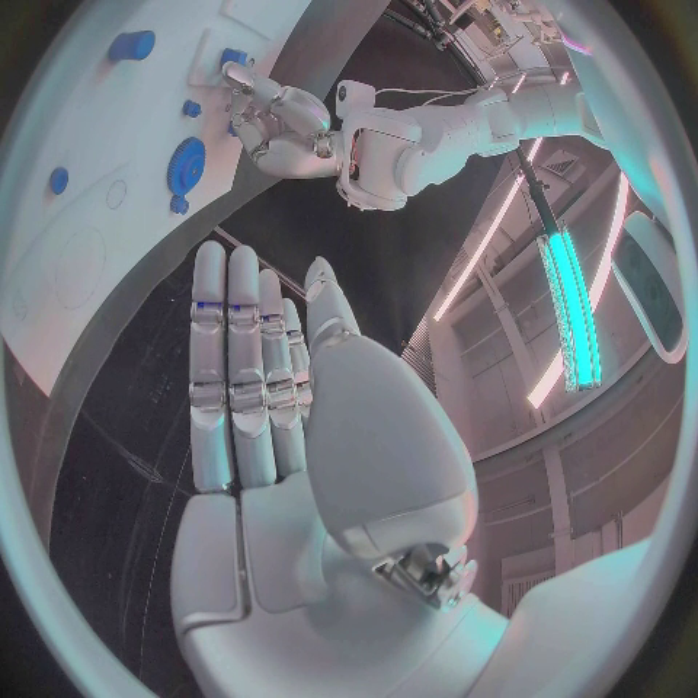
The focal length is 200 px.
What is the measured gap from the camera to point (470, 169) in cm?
90.9

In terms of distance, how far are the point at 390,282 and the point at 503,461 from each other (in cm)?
168.2

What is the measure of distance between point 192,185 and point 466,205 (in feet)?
4.786

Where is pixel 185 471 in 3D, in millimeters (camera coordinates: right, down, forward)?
(-557, 352, 512)

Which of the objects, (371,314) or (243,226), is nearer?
(243,226)

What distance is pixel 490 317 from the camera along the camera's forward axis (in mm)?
2405

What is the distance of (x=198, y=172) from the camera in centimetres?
16.9

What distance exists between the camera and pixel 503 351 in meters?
2.237

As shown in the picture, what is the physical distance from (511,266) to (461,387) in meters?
1.783

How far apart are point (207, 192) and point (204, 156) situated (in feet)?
0.307

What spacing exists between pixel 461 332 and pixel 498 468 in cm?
181.1

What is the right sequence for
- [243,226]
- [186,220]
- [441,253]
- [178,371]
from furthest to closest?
[441,253] > [243,226] > [178,371] > [186,220]

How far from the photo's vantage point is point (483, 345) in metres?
2.468

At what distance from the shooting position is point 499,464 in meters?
1.365

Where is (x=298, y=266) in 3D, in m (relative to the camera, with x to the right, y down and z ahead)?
(-0.242, -0.365, 1.047)

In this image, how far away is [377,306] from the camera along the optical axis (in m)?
1.284

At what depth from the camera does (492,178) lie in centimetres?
94.5

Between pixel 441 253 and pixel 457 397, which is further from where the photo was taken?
pixel 457 397

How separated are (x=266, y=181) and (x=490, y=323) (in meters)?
3.075

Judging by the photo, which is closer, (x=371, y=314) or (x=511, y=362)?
(x=371, y=314)

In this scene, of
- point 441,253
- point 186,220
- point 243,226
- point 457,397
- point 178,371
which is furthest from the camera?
point 457,397

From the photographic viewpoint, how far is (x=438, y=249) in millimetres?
1154

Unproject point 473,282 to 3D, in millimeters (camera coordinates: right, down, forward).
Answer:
(2052, -821, 2610)
